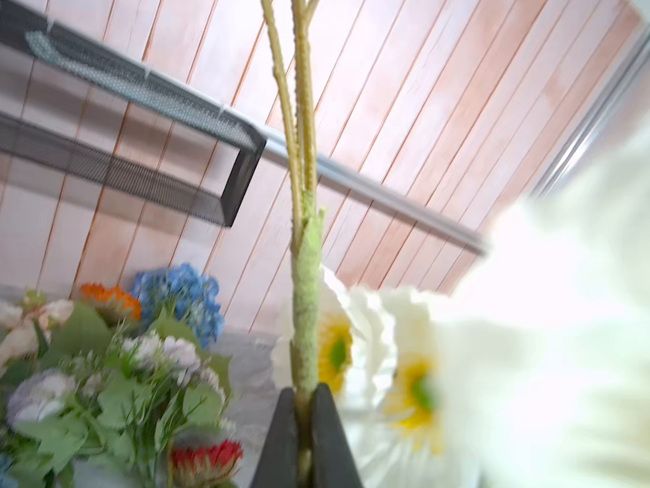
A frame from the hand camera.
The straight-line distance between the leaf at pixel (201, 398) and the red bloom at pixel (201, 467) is 6.9cm.
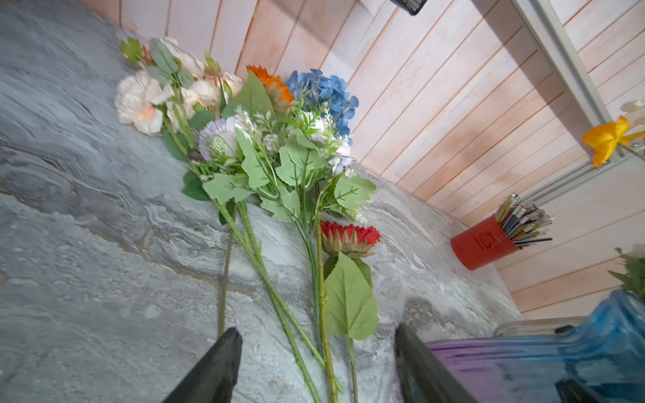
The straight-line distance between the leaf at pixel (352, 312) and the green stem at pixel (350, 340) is 2.9cm.
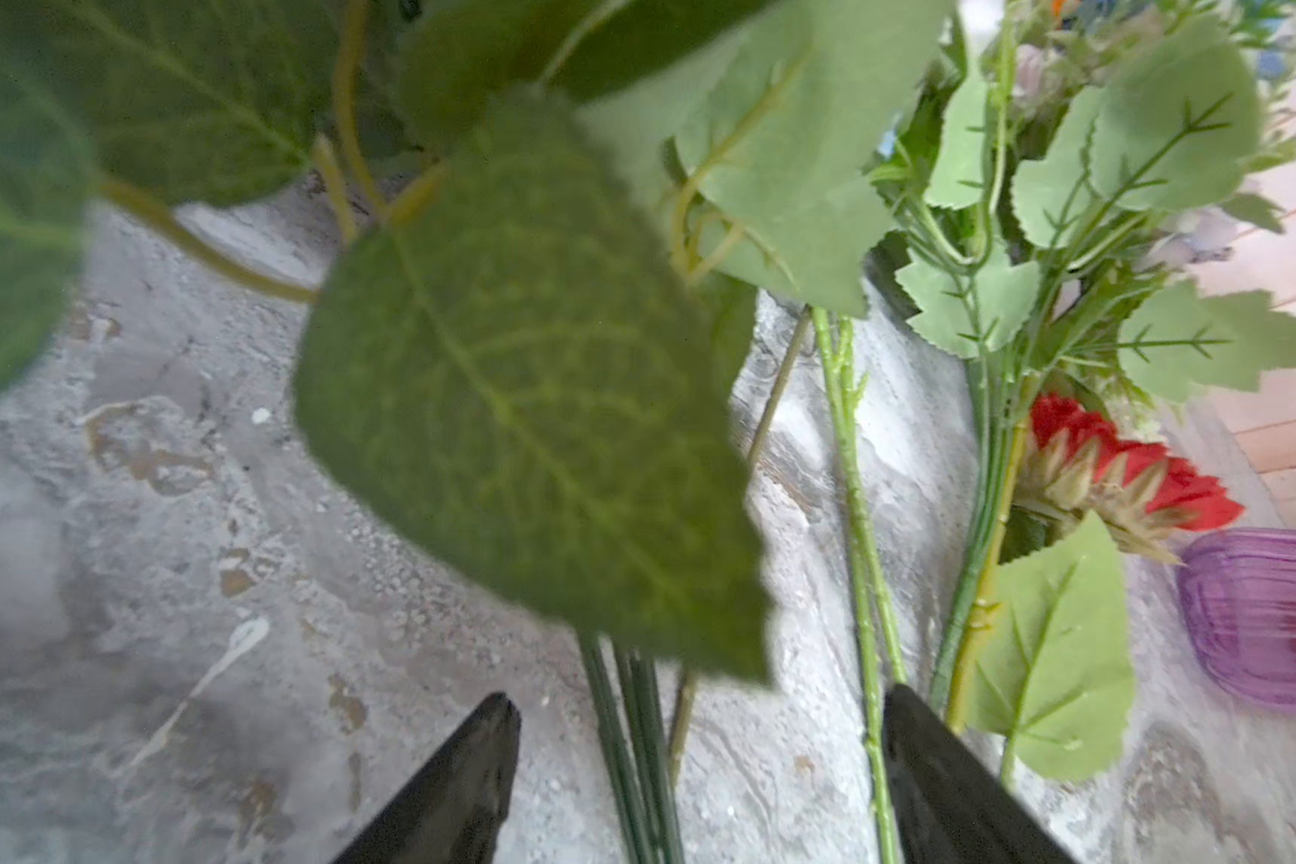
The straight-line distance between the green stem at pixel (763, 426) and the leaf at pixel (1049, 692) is 15.1cm.
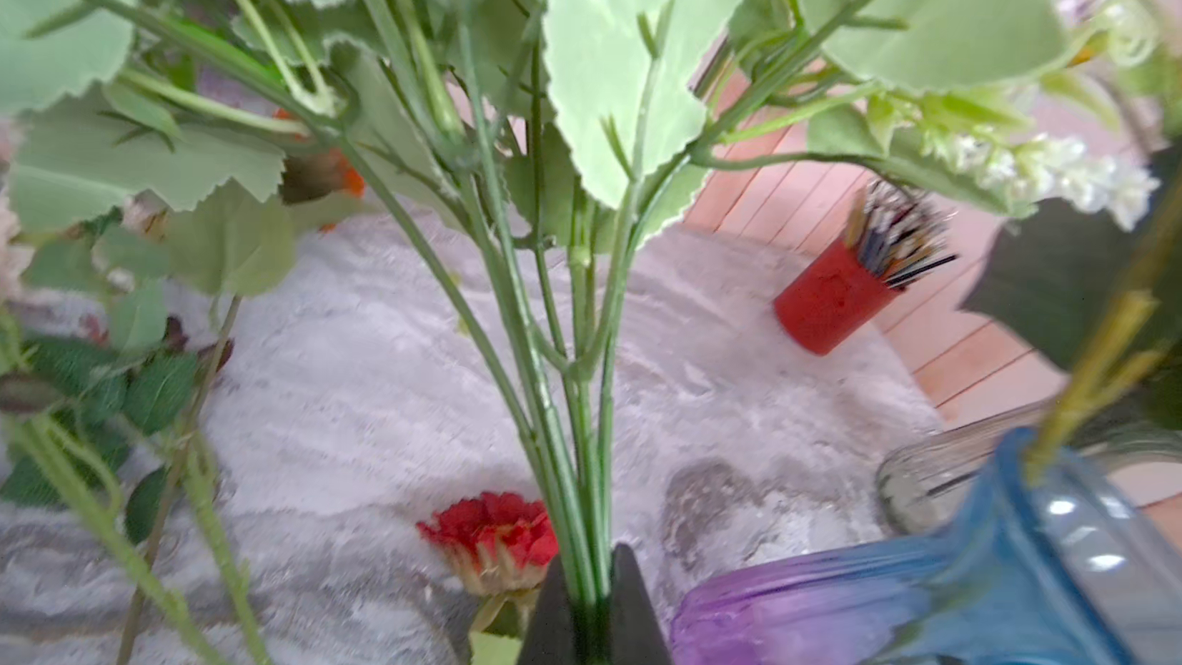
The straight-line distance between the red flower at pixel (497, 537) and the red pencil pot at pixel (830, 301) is 46.9cm.
